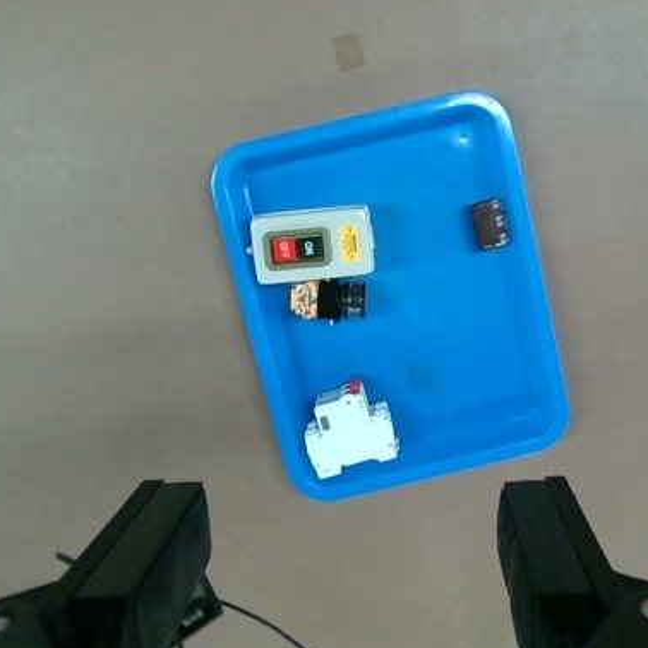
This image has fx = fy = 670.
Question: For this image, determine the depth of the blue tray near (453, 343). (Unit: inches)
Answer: About 24.5 in.

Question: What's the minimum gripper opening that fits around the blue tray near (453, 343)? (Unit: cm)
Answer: About 26.0 cm.

